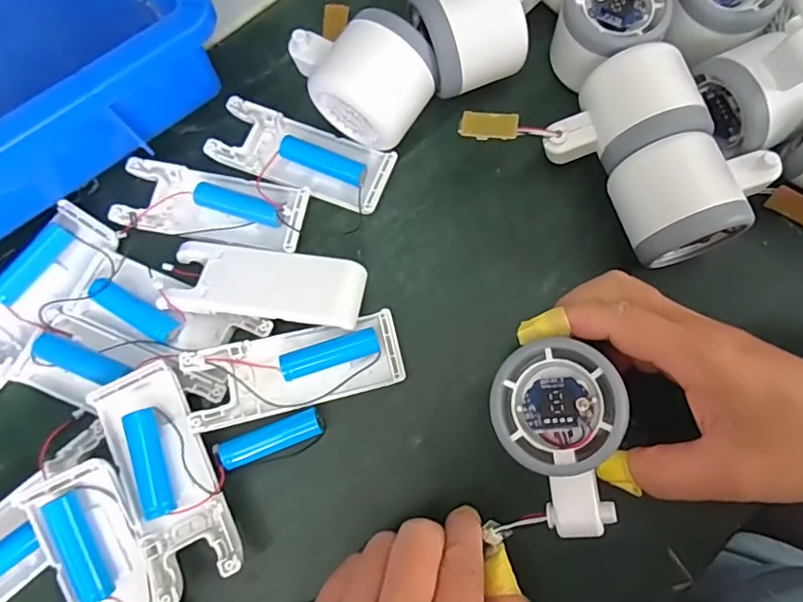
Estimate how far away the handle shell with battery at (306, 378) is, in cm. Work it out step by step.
Opposite edges: (191, 415), (403, 365)
True span ≈ 11.3 cm
Apparent span = √((403 - 191)² + (415 - 365)²) = 218 px
Focal length ≈ 540 px
Depth = focal length × true span / apparent span = 540 × 11.3 / 218 = 28.0 cm
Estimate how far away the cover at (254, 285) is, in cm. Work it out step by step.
Opposite edges: (166, 291), (359, 314)
True span ≈ 10.6 cm
Apparent span = √((359 - 166)² + (314 - 291)²) = 194 px
Depth = focal length × true span / apparent span = 540 × 10.6 / 194 = 29.5 cm
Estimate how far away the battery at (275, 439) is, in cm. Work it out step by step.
Opposite edges: (217, 461), (320, 420)
True span ≈ 5.7 cm
Apparent span = √((320 - 217)² + (461 - 420)²) = 111 px
Depth = focal length × true span / apparent span = 540 × 5.7 / 111 = 27.7 cm
